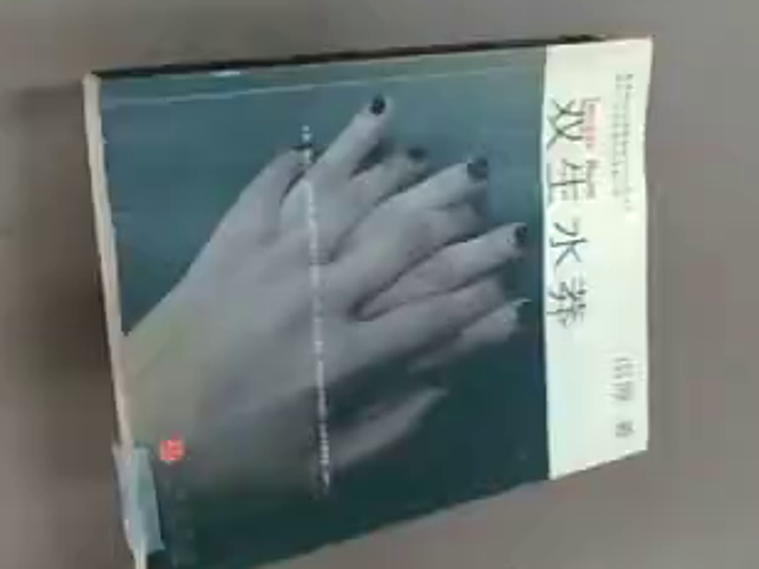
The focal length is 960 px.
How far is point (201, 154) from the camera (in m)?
0.29
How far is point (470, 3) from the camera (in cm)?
34.0
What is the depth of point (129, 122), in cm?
27.3
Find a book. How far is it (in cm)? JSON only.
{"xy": [374, 256], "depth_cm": 32.4}
